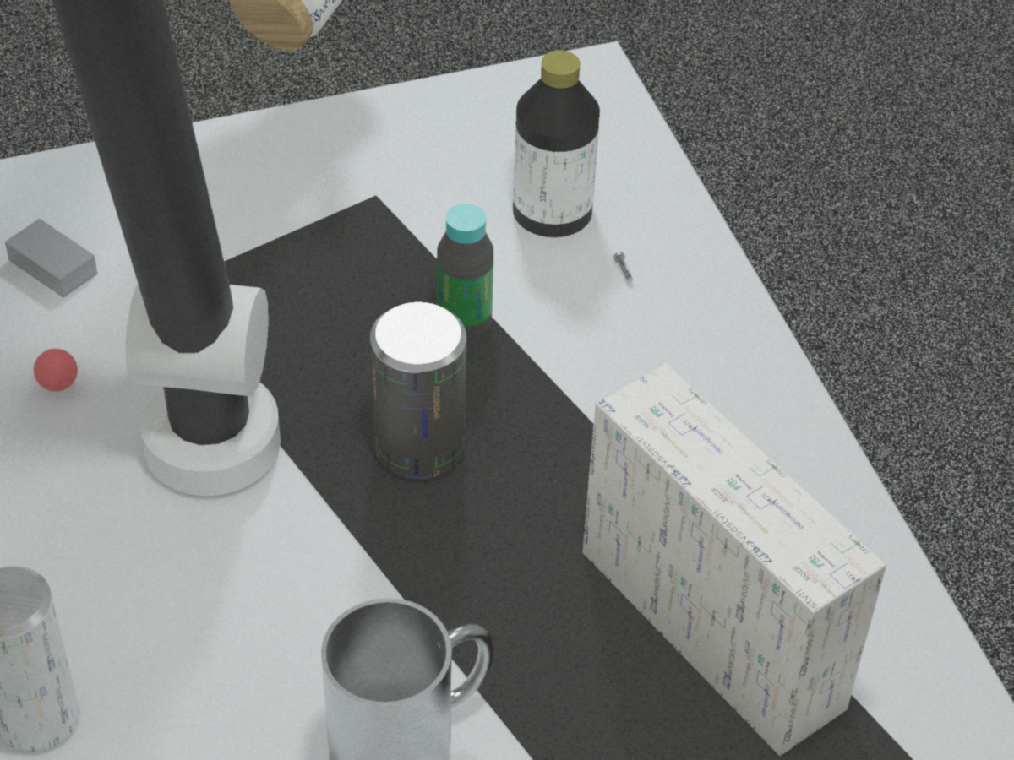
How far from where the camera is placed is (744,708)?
127.6cm

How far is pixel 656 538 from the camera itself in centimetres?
127.1

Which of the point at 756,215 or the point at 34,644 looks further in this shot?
the point at 756,215

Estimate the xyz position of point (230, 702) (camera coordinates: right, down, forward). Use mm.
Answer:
(-181, 211, 1285)

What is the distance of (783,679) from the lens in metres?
1.22

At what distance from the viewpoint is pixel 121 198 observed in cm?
116.5

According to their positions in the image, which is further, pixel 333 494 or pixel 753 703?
pixel 333 494

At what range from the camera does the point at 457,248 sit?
144.8 cm

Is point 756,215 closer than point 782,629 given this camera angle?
No

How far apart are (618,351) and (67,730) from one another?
1.670 ft

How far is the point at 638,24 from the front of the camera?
3.00 metres

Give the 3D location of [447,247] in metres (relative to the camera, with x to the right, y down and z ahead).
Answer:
(-0.044, -0.098, 1.453)

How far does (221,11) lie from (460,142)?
1.43 m

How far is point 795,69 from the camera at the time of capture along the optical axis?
2930mm

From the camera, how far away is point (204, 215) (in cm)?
120.2

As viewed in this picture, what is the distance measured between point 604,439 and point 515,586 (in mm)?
145

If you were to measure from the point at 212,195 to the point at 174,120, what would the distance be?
0.51 meters

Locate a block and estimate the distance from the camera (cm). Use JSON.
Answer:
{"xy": [51, 257], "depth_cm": 153.3}
